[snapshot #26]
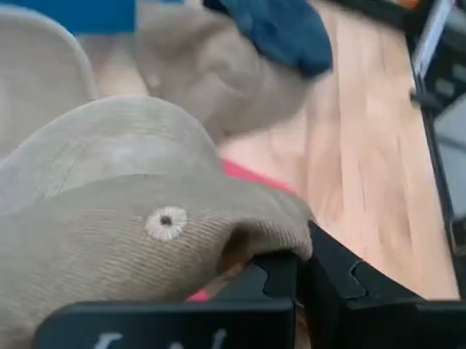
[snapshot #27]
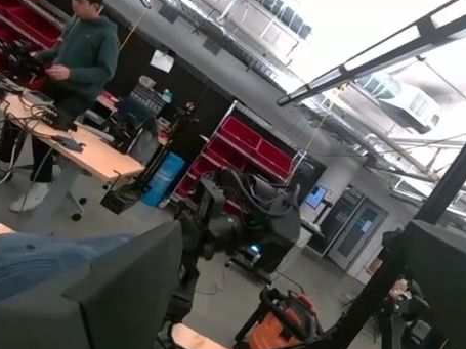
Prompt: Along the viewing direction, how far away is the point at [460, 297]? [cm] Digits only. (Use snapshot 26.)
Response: 35.7

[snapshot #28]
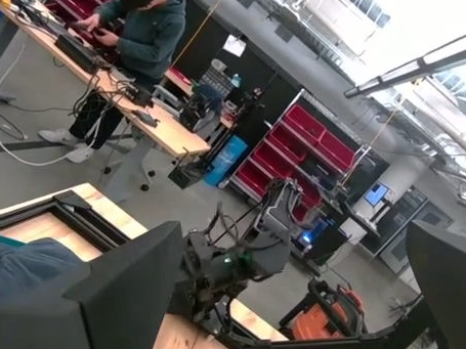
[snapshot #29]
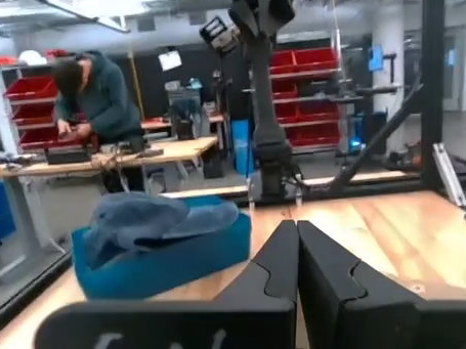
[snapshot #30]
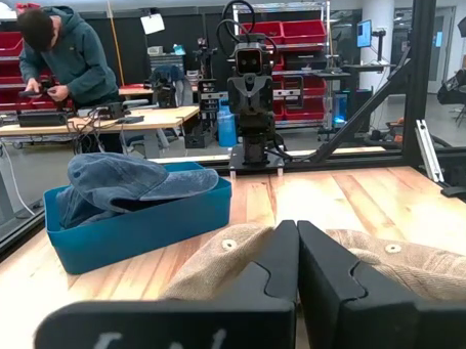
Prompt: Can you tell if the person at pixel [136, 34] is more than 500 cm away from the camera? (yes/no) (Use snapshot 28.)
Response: no

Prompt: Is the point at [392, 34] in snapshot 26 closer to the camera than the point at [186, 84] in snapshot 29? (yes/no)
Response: yes

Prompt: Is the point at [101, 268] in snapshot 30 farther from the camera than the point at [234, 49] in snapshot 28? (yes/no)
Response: no

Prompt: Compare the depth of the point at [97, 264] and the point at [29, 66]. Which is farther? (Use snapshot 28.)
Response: point at [29, 66]

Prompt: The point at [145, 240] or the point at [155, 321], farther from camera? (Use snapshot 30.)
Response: point at [145, 240]

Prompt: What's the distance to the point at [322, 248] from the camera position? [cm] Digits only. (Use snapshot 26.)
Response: 8.1

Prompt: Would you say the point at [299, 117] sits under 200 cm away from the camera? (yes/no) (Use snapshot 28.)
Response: no

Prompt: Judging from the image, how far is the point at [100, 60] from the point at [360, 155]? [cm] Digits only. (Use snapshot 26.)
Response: 33.7

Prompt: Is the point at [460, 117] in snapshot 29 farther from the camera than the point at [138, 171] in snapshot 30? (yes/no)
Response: yes

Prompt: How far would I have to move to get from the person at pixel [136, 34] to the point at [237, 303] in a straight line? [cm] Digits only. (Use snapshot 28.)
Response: 215.6

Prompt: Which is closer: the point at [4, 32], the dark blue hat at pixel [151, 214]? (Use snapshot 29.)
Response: dark blue hat at pixel [151, 214]

